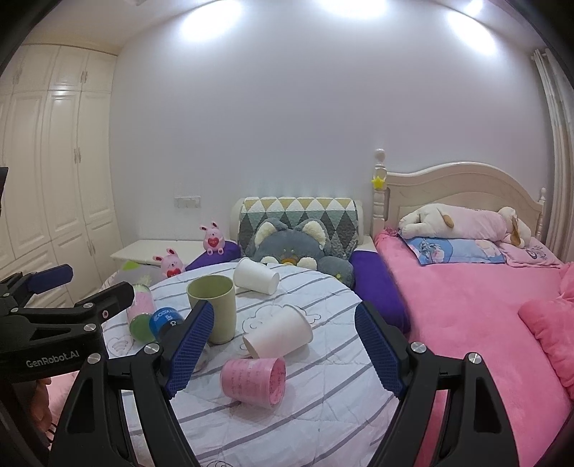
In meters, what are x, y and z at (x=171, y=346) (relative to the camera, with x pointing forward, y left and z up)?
(0.076, 0.046, -0.041)

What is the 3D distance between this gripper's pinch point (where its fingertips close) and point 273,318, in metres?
0.198

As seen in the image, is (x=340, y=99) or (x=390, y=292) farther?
(x=340, y=99)

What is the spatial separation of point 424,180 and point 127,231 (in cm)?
240.7

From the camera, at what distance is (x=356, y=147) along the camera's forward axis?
3.750 feet

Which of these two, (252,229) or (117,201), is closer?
(252,229)

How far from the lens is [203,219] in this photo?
4.941 feet

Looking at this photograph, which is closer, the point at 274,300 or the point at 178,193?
the point at 274,300

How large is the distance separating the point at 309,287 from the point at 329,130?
39.73 inches

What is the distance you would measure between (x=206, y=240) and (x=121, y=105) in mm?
1632

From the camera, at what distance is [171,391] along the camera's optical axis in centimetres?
6.3

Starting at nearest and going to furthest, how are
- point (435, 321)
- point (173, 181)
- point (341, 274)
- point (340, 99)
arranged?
1. point (435, 321)
2. point (341, 274)
3. point (340, 99)
4. point (173, 181)

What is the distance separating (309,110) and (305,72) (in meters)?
0.265

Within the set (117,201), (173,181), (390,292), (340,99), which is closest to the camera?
(390,292)

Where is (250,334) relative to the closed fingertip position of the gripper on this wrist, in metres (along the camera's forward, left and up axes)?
(0.165, 0.047, -0.089)

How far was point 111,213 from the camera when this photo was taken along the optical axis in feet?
5.309

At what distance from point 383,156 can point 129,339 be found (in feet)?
4.426

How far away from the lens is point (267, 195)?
1355 millimetres

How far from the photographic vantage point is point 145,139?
1.357m

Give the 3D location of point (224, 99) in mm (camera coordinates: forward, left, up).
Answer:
(1165, 383, 939)

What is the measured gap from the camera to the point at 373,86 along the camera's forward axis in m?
0.973

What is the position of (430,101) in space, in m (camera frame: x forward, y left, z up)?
(0.921, -0.910, 0.889)

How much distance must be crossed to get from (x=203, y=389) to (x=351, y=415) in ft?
0.651

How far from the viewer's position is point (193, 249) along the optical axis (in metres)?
1.435

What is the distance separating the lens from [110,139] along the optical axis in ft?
4.630

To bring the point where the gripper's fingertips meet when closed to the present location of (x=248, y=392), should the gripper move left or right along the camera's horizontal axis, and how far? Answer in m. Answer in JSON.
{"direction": "left", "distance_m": 0.041}

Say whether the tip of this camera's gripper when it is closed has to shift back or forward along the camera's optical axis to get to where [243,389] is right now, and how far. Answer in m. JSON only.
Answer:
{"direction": "forward", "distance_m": 0.083}
